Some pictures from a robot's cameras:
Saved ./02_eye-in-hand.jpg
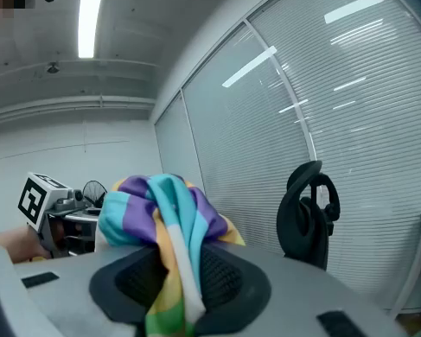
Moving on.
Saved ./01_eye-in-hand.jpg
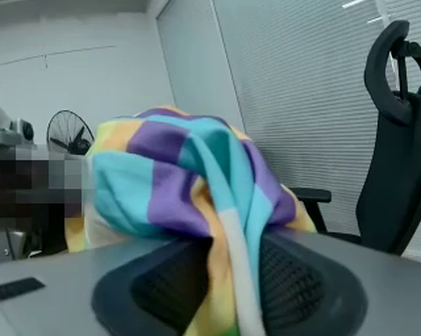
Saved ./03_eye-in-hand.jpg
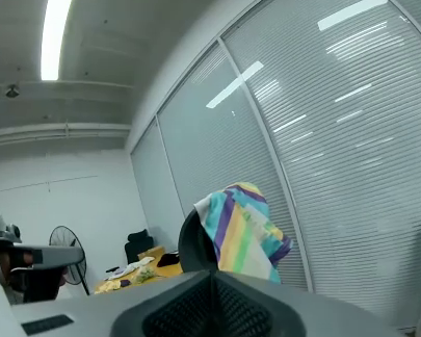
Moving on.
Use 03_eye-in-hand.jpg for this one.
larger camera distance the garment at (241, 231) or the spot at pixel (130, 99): the spot at pixel (130, 99)
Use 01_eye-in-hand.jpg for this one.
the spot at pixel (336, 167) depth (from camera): 1.01 m
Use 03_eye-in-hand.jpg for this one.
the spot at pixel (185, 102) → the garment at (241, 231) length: 1.43 m
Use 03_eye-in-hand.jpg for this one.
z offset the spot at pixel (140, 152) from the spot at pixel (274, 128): 1.29 m
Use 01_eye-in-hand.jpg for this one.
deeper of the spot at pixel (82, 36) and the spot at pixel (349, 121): the spot at pixel (82, 36)
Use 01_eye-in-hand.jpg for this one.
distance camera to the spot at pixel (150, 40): 2.04 m
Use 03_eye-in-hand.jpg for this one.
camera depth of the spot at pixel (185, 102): 1.46 m
